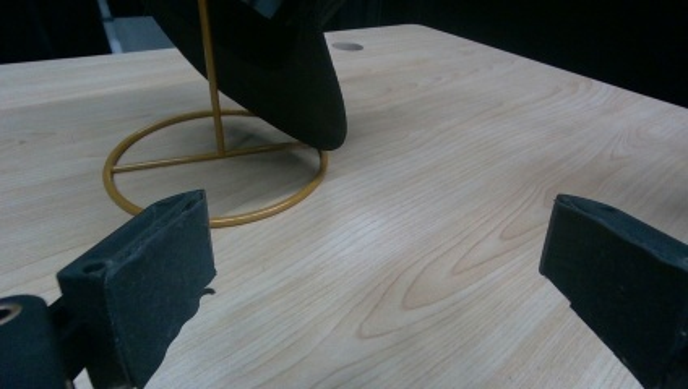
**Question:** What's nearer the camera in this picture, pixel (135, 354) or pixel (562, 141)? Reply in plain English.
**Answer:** Going with pixel (135, 354).

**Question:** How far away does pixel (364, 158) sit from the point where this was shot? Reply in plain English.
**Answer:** Estimated at 28.4 cm.

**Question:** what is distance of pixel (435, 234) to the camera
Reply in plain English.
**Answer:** Approximately 21.7 cm.

